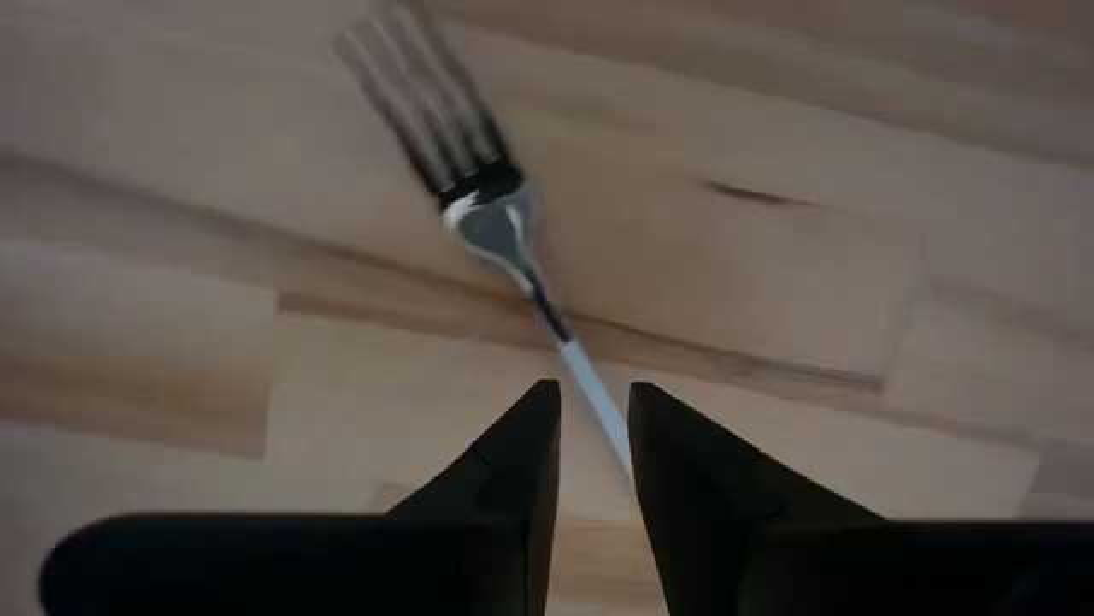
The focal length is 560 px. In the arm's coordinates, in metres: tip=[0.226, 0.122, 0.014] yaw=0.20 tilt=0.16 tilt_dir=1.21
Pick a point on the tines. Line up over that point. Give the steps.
Tines: pixel (429, 110)
Going straight down, the gripper lands at: (580, 362)
Offset right in the image: about -0.035 m
Offset up in the image: about 0.060 m
Image right, in the arm's axes = (cos(yaw), sin(yaw)) = (cos(0.20), sin(0.20)) = (0.980, 0.199)
Image up, in the arm's axes = (-sin(yaw), cos(yaw)) = (-0.199, 0.980)
Move = offset right * image right + offset up * image up = -0.035 * (0.980, 0.199) + 0.060 * (-0.199, 0.980) = (-0.046, 0.052) m
Goal = tip + move = (0.226, 0.122) + (-0.046, 0.052) = (0.180, 0.174) m
Distance to move = sqrt((-0.046)^2 + 0.052^2) = 0.069 m
Lined up already (within 0.02 m)? 0.069 >= 0.02, so no
